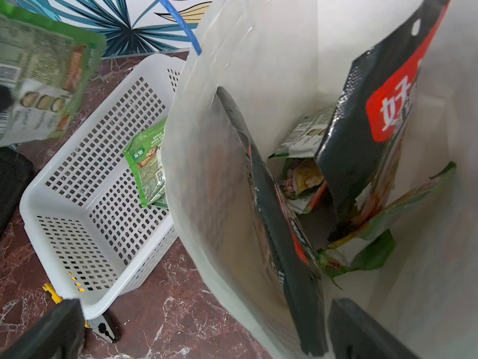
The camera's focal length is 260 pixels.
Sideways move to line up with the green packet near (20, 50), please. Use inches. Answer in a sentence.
The left-right offset of the green packet near (20, 50) with respect to the end effector is 6.3 inches to the left.
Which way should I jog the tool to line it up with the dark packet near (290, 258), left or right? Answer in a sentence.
In the photo, the dark packet near (290, 258) is found to the right of the gripper.
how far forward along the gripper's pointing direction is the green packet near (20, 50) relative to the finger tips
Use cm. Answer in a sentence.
In the pointing direction, the distance still to close between the jaws and the green packet near (20, 50) is 17.9 centimeters.
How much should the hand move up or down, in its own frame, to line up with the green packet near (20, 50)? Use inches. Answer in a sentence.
The TCP, moving up or down in the gripper frame to center on the green packet near (20, 50), needs to go 2.6 inches up.
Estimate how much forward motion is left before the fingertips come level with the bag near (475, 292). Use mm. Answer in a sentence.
Counting only the direction the gripper points, the bag near (475, 292) is ahead of the jaw tips by 31 millimeters.
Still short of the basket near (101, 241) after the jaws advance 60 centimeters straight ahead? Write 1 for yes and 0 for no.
0
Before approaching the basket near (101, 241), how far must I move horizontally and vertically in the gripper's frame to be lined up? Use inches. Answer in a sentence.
The sideways and vertical offset from the gripper's axis to the basket near (101, 241) is 7.2 inches to the left and 9.4 inches down.
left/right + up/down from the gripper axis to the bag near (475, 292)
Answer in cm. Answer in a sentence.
To line the gripper up with the bag near (475, 292) in its own frame, it should move 13.8 centimeters to the right and 2.8 centimeters down.
